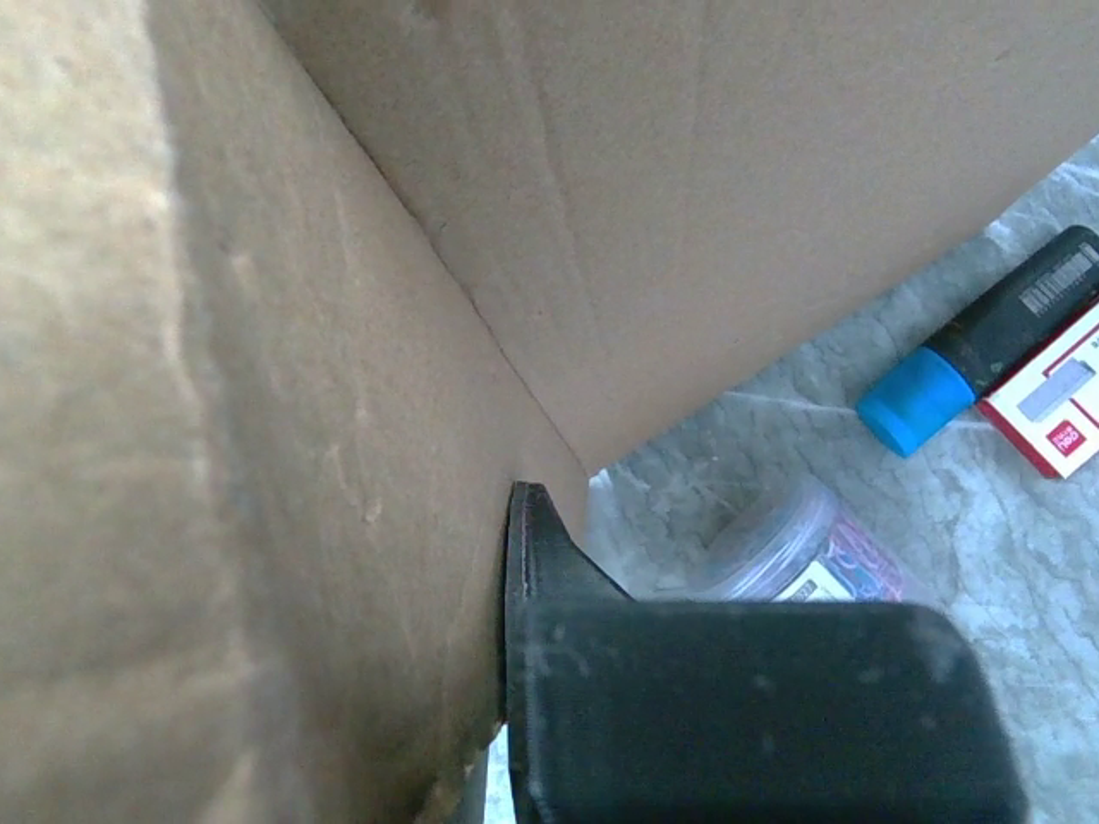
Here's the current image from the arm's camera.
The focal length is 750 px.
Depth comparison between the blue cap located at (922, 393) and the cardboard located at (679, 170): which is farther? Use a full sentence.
Seen from the camera, of the blue cap located at (922, 393) and the cardboard located at (679, 170) the further one is the blue cap.

